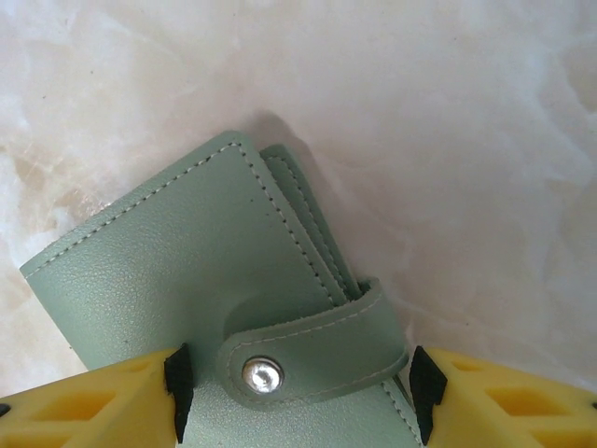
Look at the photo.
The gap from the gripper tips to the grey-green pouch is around 35 millimeters.
